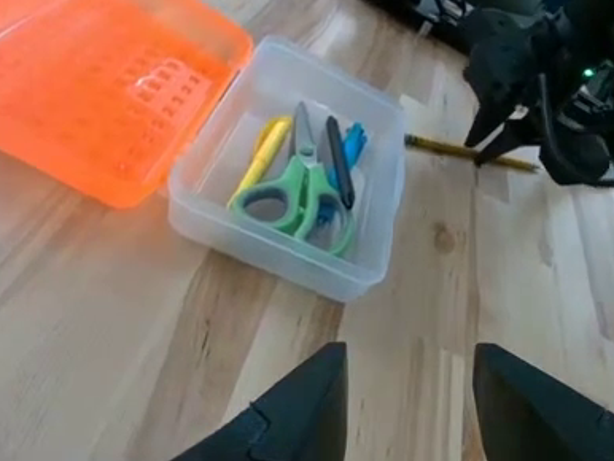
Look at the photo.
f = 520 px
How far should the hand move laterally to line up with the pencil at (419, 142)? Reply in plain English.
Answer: From here, 1.3 inches to the right.
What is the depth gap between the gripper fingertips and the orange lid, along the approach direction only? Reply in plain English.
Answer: Around 10.0 inches forward.
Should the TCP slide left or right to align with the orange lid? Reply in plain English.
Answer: That's left.
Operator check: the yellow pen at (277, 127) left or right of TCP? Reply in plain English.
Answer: My answer: left.
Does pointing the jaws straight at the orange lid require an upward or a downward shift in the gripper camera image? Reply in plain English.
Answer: In the picture, up.
